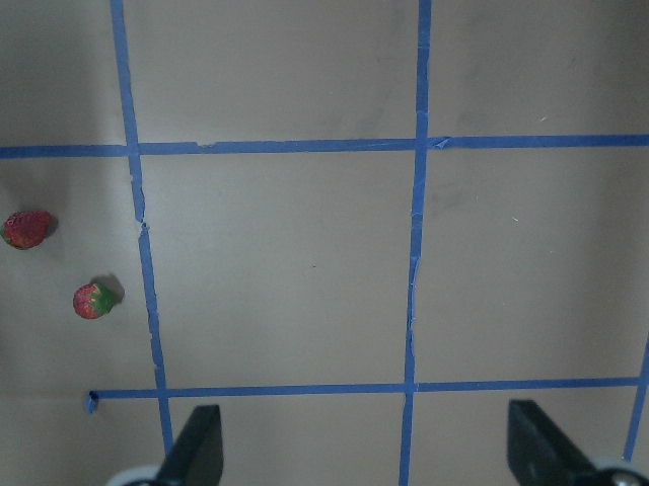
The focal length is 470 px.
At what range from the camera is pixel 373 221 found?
415 mm

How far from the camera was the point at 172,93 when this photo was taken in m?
0.382

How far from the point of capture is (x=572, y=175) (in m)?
0.407

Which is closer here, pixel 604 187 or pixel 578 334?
pixel 604 187

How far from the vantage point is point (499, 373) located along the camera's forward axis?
46.1cm

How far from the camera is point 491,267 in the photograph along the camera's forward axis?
0.430 meters

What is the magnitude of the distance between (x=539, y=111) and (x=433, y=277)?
6.58 inches

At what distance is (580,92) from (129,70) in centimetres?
36.8

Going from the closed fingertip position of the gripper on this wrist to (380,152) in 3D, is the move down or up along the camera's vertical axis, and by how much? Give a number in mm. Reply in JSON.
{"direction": "up", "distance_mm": 136}

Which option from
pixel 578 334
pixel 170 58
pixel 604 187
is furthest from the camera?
pixel 578 334

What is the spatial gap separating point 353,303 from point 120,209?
22.3 cm

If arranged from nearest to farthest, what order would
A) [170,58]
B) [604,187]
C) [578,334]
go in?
[170,58] → [604,187] → [578,334]

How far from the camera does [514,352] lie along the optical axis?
0.455 m

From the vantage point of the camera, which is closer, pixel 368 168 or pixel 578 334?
pixel 368 168

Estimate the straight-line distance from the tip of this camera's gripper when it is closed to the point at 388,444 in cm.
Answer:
35.9

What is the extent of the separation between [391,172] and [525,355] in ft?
0.737

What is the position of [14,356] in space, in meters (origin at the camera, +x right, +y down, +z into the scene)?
(-0.296, 0.107, 0.445)

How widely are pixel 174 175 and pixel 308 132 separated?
0.120m

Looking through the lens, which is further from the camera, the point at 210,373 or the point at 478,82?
the point at 210,373

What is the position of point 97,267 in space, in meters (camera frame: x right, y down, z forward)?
(-0.205, 0.021, 0.422)

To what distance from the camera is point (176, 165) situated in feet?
1.306

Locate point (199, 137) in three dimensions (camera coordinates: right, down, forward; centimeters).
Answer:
(-10.6, -8.9, 39.2)

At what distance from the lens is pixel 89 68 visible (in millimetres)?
375

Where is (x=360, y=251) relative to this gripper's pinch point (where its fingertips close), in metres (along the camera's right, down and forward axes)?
(0.019, -0.051, 0.262)

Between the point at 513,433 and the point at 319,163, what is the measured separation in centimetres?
29.4

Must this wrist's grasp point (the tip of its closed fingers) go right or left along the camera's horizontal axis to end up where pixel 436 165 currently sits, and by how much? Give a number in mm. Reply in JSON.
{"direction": "right", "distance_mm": 82}

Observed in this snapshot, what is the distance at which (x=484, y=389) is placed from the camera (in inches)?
18.36
